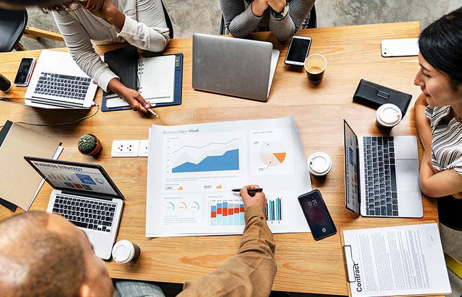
Which one's longer overall, the black leather case located at [380, 96] or the spiral notebook?
=> The spiral notebook is physically larger.
Let me know the length of the laptop keyboard located at [380, 176].
=> Roughly 0.26 m.
need distance the open laptop located at [83, 198] to the laptop keyboard located at [380, 176]
=> roughly 1.03 m
Quick one: depth of the open laptop located at [83, 198]?
=> Looks like 1.98 m.
